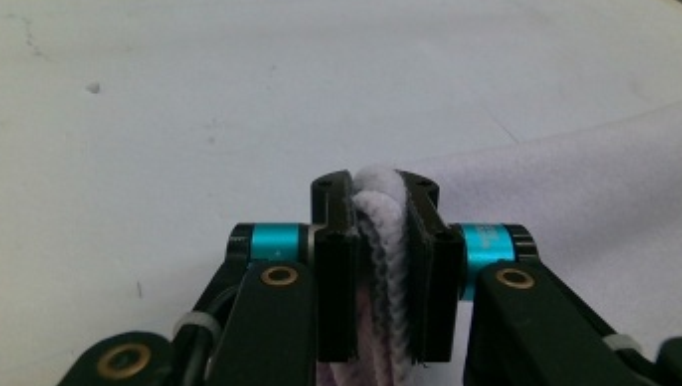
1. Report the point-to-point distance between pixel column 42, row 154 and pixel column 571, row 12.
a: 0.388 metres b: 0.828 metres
a
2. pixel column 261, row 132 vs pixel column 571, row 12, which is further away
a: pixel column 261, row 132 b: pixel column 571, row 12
b
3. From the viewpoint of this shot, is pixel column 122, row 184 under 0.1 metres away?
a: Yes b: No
b
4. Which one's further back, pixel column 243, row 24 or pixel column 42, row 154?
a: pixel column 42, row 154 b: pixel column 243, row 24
b
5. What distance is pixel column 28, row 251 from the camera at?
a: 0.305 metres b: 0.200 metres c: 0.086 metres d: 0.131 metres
d
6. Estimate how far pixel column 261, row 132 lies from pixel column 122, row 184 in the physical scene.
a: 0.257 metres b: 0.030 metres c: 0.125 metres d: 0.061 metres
d
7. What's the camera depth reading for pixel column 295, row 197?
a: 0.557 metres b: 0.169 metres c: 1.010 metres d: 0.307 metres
b
